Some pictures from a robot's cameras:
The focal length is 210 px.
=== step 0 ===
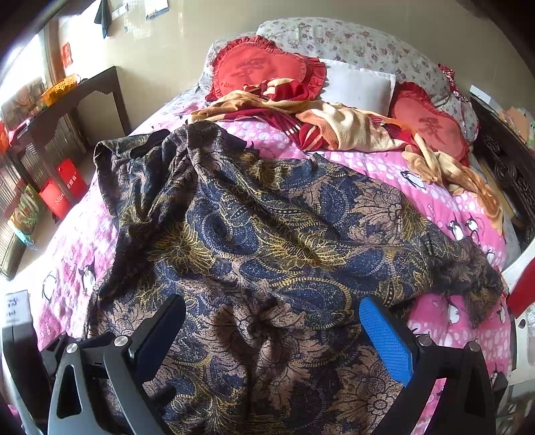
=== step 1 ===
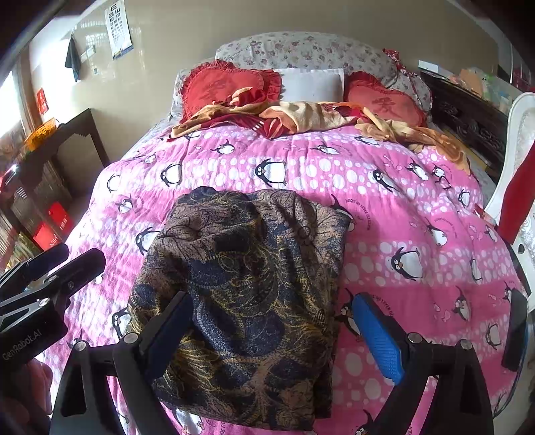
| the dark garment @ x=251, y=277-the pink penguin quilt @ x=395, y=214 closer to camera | The dark garment |
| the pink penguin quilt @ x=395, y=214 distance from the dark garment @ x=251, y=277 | 22.5 cm |
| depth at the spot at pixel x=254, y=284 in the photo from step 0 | 21.6 cm |
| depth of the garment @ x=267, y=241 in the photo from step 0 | 23.1 cm |
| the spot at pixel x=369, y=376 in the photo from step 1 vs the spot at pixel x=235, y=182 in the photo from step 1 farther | The spot at pixel x=235, y=182 in the photo from step 1 |
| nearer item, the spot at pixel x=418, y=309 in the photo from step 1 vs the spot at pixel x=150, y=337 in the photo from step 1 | The spot at pixel x=150, y=337 in the photo from step 1 |
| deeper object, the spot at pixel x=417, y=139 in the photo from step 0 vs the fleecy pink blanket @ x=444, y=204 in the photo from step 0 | The spot at pixel x=417, y=139 in the photo from step 0 |
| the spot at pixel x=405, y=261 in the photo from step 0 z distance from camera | 18.9 cm |
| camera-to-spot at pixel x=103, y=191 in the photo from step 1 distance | 37.1 cm |
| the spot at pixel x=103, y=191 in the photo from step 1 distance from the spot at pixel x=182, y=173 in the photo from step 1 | 24.4 cm |
